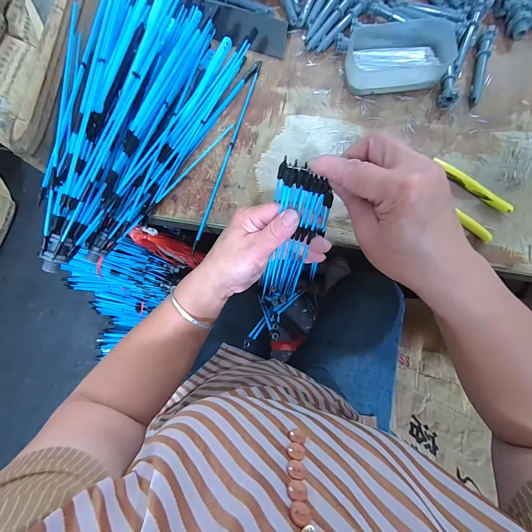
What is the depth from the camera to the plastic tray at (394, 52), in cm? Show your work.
Edge pixels: (344, 62), (457, 50)
Real span parallel to the image plane ≈ 14.0 cm
Apparent span = sqrt((457 - 344)^2 + (62 - 50)^2) = 114 px
Focal length ≈ 270 px
Depth = focal length * real span / apparent span = 270 * 14.0 / 114 = 33.2 cm
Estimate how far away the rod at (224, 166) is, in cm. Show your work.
Edge pixels: (260, 62), (191, 253)
Real span parallel to the image plane ≈ 25.3 cm
Apparent span = sqrt((260 - 191)^2 + (253 - 62)^2) = 203 px
Depth = focal length * real span / apparent span = 270 * 25.3 / 203 = 33.7 cm
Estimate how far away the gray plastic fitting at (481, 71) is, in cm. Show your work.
Edge pixels: (489, 25), (470, 107)
Real span parallel to the image plane ≈ 10.4 cm
Apparent span = sqrt((489 - 470)^2 + (107 - 25)^2) = 84 px
Depth = focal length * real span / apparent span = 270 * 10.4 / 84 = 33.4 cm
